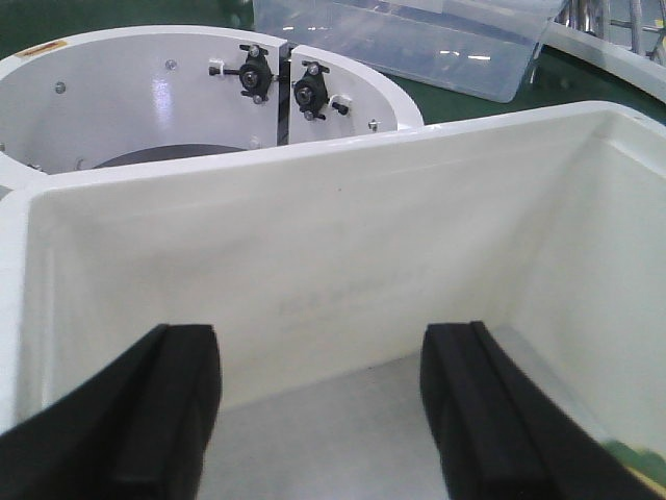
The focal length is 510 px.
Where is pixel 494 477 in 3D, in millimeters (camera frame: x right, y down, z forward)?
(24, 34, 70)

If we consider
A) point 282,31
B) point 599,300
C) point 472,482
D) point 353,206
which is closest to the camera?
point 472,482

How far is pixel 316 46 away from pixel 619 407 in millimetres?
822

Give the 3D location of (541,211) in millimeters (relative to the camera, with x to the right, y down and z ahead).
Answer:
(172, -12, 395)

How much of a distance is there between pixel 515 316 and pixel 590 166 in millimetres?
158

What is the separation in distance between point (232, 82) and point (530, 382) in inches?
37.61

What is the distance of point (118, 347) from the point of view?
0.306m

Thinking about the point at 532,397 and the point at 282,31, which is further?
the point at 282,31

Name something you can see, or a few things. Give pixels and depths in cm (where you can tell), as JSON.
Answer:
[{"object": "white curved panel", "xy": [125, 104], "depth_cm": 93.9}, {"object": "clear plastic bin", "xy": [417, 41]}]

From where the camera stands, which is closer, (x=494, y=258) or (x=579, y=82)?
(x=494, y=258)

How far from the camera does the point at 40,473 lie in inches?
2.44

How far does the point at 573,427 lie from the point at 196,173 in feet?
0.725

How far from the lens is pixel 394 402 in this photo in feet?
1.346

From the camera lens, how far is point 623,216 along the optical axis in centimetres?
36.1

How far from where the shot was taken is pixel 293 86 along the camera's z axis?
933 millimetres

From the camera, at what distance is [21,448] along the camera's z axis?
68mm

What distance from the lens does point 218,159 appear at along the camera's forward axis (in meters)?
0.274

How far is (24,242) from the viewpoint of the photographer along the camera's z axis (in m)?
0.214
